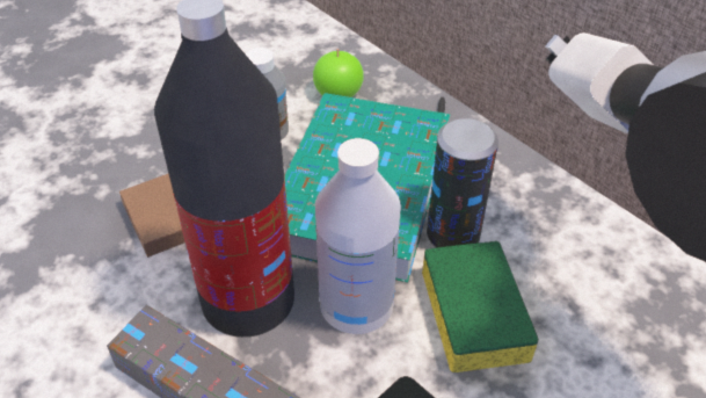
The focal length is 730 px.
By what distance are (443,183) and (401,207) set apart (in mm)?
71

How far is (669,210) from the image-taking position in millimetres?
429

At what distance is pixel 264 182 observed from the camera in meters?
0.53

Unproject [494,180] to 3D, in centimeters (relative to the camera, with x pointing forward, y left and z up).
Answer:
(78.8, -15.2, 2.0)

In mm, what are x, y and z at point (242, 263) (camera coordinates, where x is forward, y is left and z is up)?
(576, 88, -52)

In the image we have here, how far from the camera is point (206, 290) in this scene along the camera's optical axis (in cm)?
61.3

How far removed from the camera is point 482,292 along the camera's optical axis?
25.31 inches

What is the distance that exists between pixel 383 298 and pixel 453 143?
5.79 inches

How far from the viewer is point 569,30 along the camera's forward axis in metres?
1.14

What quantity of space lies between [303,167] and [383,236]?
209 mm

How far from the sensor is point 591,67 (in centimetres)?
53.5

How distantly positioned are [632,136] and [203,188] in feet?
0.93

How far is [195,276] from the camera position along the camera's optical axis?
24.32 inches

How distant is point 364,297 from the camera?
614 millimetres

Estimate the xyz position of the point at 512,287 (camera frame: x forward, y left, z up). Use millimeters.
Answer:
(647, -140, -77)

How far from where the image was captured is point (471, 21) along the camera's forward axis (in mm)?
1301

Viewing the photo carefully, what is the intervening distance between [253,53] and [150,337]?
32.4 cm
